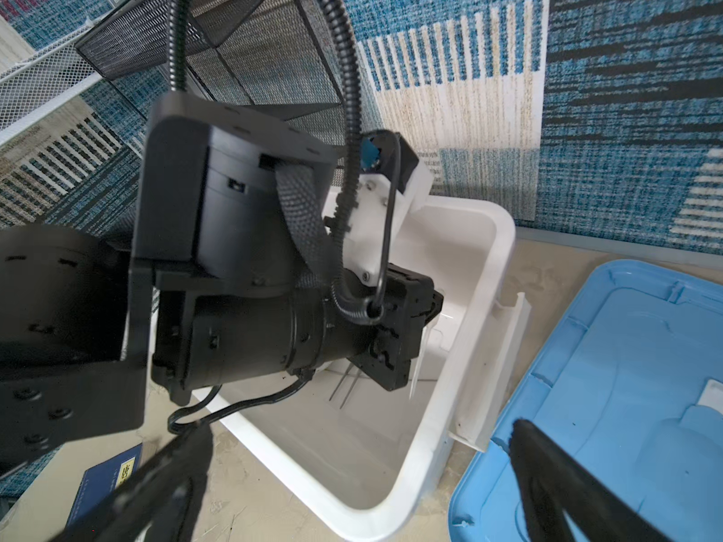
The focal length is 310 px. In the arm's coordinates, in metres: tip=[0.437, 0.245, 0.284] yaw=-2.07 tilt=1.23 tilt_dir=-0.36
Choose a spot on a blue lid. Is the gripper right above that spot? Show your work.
Blue lid: at (654, 332)
Spot straight below the gripper: (424, 490)
Gap right in the picture ≈ 0.214 m
Gap up in the picture ≈ 0.130 m
Picture right, in the arm's axes = (cos(yaw), sin(yaw)) = (cos(-2.07), sin(-2.07)) = (-0.479, -0.878)
Picture up, in the arm's axes = (-sin(yaw), cos(yaw)) = (0.878, -0.479)
Move = gap right × picture right + gap up × picture up = 0.214 × (-0.479, -0.878) + 0.130 × (0.878, -0.479) = (0.012, -0.250) m
Target = tip + move = (0.437, 0.245) + (0.012, -0.250) = (0.449, -0.005) m
Distance to move = √(0.012² + (-0.250)²) = 0.250 m
Lined up (within 0.02 m)? 0.250 ≥ 0.02, so no
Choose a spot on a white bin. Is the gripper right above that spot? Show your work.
White bin: at (449, 245)
Spot straight below the gripper: (424, 490)
Gap right in the picture ≈ 0.045 m
Gap up in the picture ≈ 0.181 m
Picture right, in the arm's axes = (cos(yaw), sin(yaw)) = (cos(-2.07), sin(-2.07)) = (-0.479, -0.878)
Picture up, in the arm's axes = (-sin(yaw), cos(yaw)) = (0.878, -0.479)
Move = gap right × picture right + gap up × picture up = 0.045 × (-0.479, -0.878) + 0.181 × (0.878, -0.479) = (0.137, -0.126) m
Target = tip + move = (0.437, 0.245) + (0.137, -0.126) = (0.574, 0.119) m
Distance to move = √(0.137² + (-0.126)²) = 0.186 m
Lined up (within 0.02 m)? 0.186 ≥ 0.02, so no
